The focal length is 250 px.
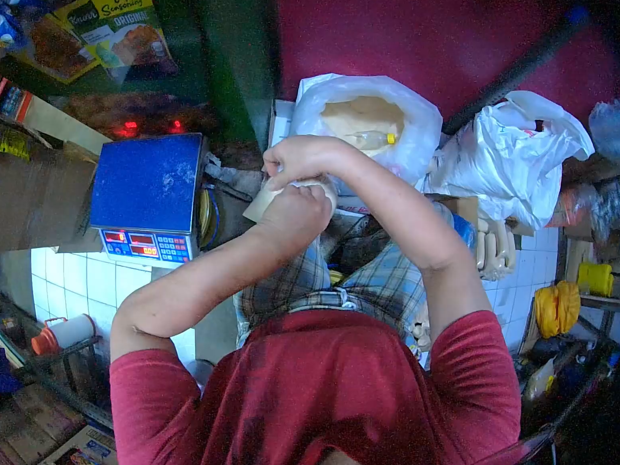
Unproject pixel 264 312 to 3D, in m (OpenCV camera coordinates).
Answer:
(-0.080, 0.146, 0.424)

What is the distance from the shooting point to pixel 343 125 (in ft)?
2.303

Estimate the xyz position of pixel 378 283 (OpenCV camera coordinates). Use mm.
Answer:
(148, 109, 503)

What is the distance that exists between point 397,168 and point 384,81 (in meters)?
0.214

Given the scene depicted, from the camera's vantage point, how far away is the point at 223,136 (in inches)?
23.55

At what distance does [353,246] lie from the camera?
0.792m

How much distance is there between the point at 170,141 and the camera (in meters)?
0.465

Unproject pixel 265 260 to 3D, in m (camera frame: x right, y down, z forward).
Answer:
(-0.050, 0.032, 0.273)

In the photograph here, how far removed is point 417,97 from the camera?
49.4cm

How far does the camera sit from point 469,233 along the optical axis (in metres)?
0.611

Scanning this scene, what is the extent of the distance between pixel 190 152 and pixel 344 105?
0.448 metres

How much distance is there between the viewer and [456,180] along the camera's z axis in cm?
70.0

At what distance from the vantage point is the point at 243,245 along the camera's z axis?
27.2 centimetres

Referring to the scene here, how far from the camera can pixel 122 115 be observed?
1.512 ft
